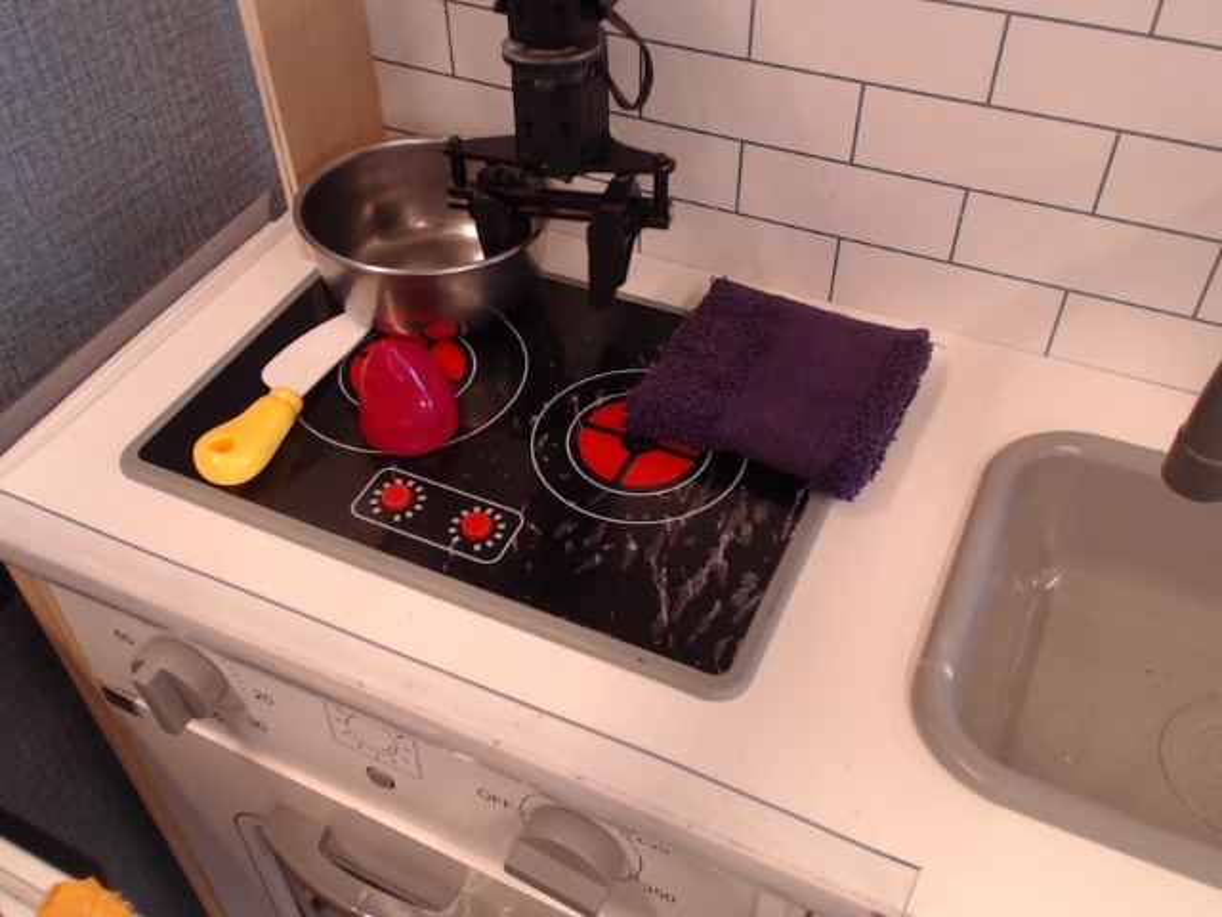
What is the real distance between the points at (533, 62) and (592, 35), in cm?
3.8
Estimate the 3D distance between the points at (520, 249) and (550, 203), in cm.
3.4
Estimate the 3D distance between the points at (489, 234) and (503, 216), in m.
0.011
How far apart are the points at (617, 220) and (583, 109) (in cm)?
4.7
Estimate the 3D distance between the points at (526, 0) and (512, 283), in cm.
12.6
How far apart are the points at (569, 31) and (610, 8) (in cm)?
2.6
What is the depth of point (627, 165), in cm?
48.5
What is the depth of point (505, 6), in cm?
47.0
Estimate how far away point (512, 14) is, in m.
0.459
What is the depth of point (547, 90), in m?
0.473
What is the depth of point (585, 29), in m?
0.470
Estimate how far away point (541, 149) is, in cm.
48.9
